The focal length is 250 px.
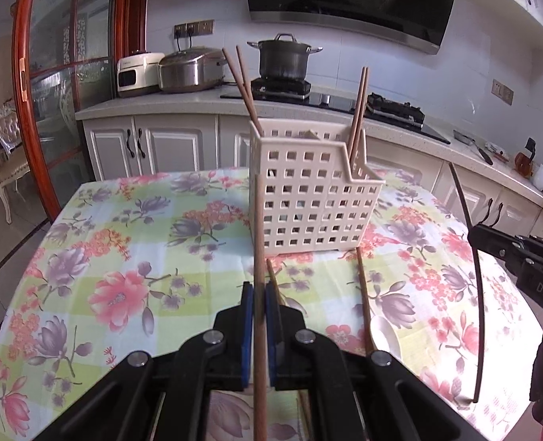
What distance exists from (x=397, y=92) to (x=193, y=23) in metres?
1.16

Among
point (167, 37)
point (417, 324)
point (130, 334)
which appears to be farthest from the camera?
point (167, 37)

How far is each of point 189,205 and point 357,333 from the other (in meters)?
0.31

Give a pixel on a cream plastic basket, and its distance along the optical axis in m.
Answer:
(308,202), 0.258 m

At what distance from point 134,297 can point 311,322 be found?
0.19 metres

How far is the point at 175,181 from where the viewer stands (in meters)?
0.44

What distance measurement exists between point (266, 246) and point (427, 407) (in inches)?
9.94

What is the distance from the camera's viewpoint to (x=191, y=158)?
860mm

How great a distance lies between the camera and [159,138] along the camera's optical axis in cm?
83.8

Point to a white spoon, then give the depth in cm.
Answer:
[382,337], 21.1 cm

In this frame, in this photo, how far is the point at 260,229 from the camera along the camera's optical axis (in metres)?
0.16

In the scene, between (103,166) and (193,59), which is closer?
(193,59)

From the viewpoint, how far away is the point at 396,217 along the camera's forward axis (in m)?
0.41

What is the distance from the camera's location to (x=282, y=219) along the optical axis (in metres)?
0.27

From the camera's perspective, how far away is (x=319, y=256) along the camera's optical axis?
1.016 ft

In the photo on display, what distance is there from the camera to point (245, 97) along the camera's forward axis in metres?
0.25

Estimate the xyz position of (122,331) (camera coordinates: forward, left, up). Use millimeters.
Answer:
(193, 147, -110)

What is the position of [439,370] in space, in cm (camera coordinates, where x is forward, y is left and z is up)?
(17.7, -18.2, -15.6)

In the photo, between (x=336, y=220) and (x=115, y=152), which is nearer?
(x=336, y=220)
